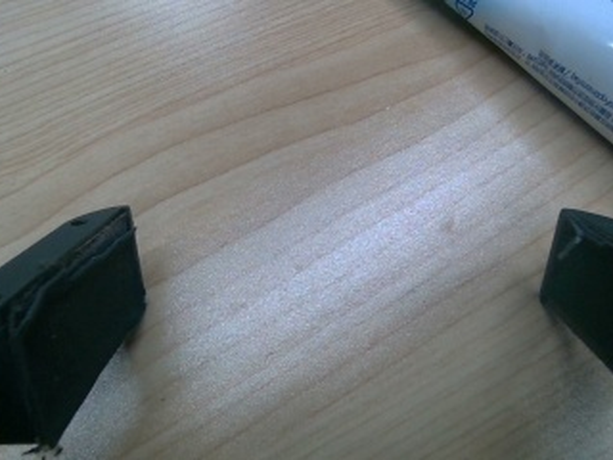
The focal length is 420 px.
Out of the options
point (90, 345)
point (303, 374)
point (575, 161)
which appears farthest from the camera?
point (575, 161)

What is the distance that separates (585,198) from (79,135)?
13.9cm

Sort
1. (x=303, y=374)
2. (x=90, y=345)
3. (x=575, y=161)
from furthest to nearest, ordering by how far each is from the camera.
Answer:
(x=575, y=161)
(x=303, y=374)
(x=90, y=345)

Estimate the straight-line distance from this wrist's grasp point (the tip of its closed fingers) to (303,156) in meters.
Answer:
0.03

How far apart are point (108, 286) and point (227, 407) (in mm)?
37

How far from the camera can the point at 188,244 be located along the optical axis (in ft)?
0.34

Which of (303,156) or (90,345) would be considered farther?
(303,156)

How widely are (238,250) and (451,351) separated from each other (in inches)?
2.19

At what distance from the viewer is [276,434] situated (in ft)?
0.29

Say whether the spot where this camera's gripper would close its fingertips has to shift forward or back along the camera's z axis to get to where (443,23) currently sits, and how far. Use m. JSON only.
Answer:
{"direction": "forward", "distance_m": 0.020}

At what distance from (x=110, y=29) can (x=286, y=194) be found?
8.1 cm

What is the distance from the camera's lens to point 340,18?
0.436 ft

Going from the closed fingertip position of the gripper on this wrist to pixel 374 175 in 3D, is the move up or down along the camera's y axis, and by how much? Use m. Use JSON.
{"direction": "up", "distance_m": 0.021}

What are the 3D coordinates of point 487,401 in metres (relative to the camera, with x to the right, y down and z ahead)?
(0.040, 0.038, 0.090)

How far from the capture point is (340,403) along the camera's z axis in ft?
0.30

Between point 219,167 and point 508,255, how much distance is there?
0.08 meters

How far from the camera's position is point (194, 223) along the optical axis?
10.6 centimetres

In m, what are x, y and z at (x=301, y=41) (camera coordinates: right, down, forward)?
(-0.001, -0.059, 0.129)

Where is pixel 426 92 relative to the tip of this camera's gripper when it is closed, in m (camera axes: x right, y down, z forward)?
(0.023, -0.047, 0.010)

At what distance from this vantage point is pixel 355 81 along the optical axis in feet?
0.41

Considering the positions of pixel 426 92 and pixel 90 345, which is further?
pixel 426 92

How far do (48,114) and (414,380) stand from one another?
0.12m

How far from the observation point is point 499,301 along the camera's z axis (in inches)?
3.88

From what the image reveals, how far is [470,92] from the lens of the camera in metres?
0.12

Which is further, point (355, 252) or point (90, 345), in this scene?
point (355, 252)

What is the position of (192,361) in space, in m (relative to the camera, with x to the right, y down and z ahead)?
(-0.026, 0.029, 0.093)

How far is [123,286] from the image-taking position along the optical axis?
0.261ft
